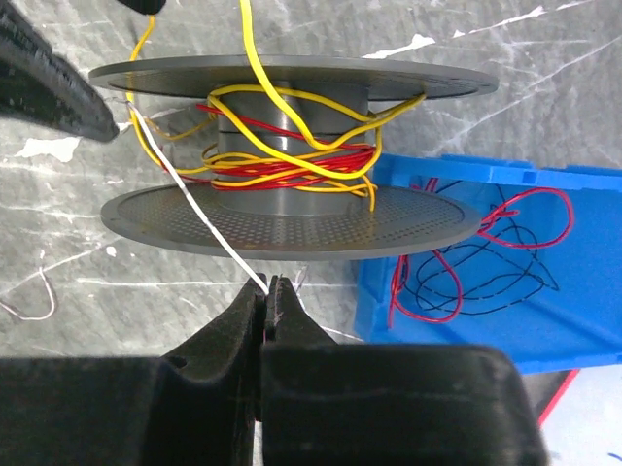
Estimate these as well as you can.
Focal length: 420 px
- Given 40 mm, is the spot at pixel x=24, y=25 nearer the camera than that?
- no
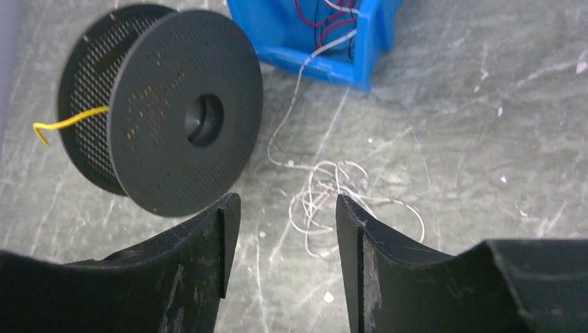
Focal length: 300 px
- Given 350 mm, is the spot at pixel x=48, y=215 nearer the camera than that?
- no
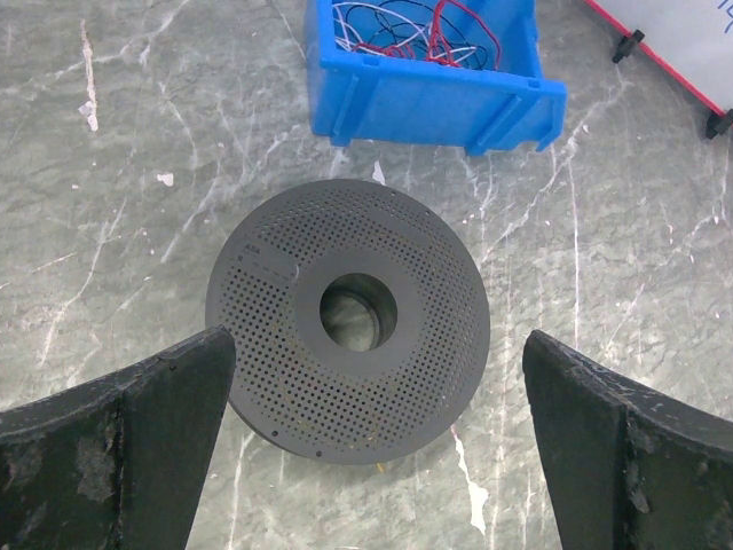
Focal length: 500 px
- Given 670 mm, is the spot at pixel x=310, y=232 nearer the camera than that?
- yes
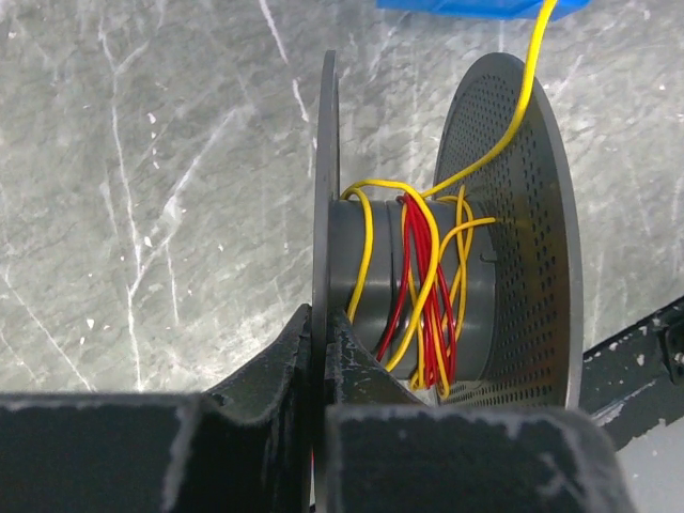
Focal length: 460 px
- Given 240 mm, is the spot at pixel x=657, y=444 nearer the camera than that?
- no
